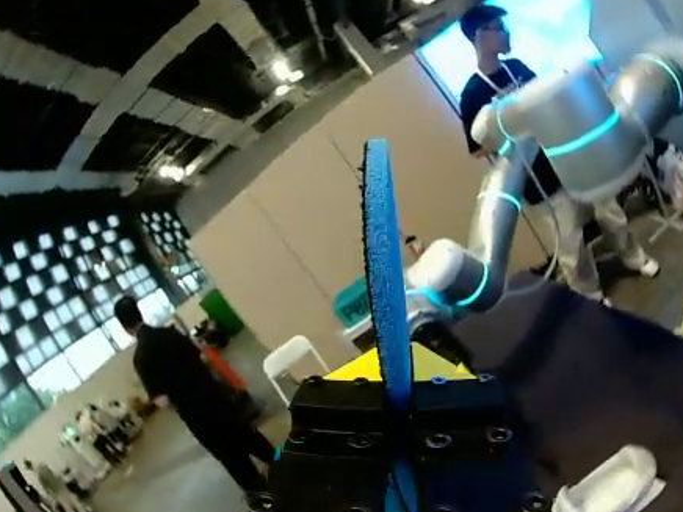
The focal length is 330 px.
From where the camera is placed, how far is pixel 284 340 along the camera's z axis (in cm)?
268.4

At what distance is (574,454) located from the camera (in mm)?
391

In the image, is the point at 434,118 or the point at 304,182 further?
the point at 304,182

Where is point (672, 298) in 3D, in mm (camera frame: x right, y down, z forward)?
(1625, 289, 1028)

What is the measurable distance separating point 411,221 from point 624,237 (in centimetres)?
139.1

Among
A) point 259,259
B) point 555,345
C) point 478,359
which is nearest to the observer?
point 555,345

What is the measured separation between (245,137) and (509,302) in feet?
21.799

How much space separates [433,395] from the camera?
3.27 inches

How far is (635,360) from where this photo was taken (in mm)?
426

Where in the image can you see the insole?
(379, 274)

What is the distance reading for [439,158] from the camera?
2.060 m

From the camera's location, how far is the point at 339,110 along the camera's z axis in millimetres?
2113

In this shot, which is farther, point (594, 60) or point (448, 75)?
point (448, 75)

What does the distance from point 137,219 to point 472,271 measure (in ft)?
25.948

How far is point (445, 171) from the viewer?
81.68 inches

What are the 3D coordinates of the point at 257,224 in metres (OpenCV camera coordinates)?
(-0.650, -0.227, 2.494)

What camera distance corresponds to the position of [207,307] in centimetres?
642.3

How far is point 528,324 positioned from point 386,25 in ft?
21.188
